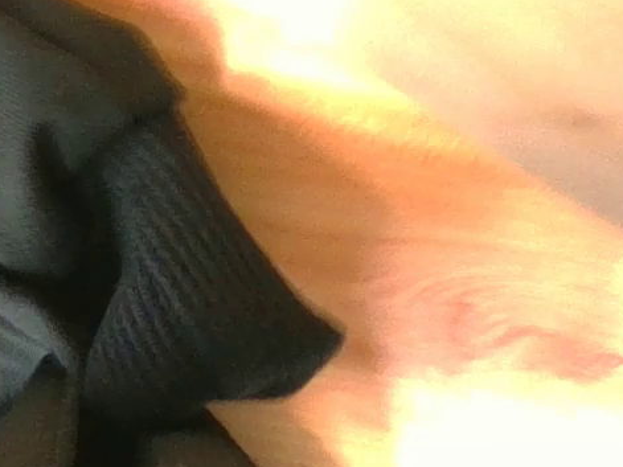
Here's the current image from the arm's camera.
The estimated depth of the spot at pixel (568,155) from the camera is 5.0 in.
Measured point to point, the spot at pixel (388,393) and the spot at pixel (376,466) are 0.7 in apart.
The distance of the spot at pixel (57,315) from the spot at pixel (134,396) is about 1.0 in.
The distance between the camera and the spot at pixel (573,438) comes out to 5.8 in.
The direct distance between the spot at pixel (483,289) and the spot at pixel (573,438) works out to 1.2 in.
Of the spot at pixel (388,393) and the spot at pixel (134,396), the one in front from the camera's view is the spot at pixel (134,396).
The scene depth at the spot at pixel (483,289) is 5.4 in.
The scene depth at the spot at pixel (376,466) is 6.3 in.
